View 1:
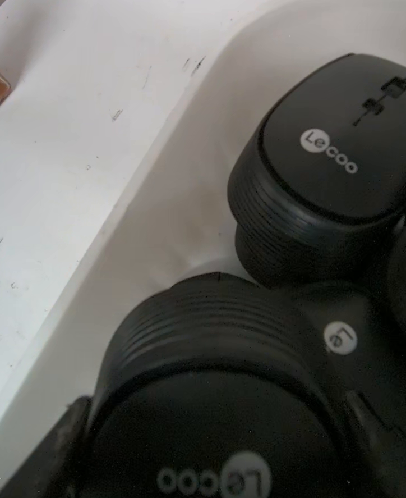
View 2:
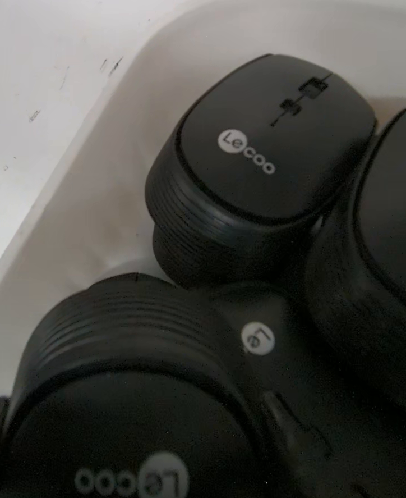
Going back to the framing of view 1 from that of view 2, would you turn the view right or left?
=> Left
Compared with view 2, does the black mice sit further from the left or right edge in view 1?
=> Left
